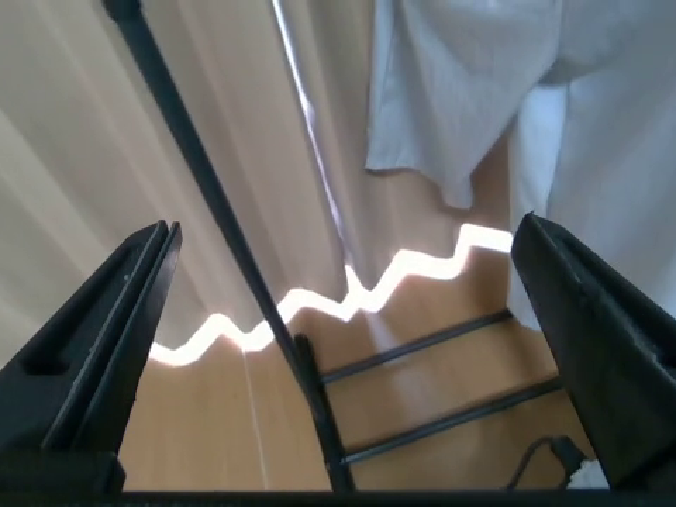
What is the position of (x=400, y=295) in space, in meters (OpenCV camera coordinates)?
(0.127, 0.085, 0.943)

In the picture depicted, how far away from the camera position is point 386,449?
2.484 ft

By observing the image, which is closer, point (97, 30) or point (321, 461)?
point (97, 30)

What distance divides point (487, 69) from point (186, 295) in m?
0.615

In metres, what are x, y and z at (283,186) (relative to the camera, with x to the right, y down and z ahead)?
(-0.082, -0.102, 0.689)

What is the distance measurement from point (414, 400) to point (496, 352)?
17.3 cm

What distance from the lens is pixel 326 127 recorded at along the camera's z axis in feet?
2.074

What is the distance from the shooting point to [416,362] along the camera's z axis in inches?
33.33

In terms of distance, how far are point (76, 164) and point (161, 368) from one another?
523 millimetres

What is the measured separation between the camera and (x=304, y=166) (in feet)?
2.188

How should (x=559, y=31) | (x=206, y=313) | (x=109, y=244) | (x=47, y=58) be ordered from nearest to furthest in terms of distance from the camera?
(x=559, y=31) → (x=47, y=58) → (x=109, y=244) → (x=206, y=313)

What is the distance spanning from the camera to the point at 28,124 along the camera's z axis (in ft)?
1.697

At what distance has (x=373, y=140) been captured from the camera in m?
0.676

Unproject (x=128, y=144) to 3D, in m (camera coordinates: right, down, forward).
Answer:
(-0.265, -0.139, 0.562)

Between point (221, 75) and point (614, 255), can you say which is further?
point (221, 75)

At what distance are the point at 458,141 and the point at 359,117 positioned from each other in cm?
15.3

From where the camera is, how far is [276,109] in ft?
1.963

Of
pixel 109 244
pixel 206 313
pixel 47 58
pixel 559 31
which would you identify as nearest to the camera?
pixel 559 31

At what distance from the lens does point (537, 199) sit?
513 mm

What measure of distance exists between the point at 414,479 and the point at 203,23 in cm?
71.4

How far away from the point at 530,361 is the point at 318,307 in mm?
393

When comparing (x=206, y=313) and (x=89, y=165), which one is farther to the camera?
(x=206, y=313)

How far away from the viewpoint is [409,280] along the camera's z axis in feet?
3.163
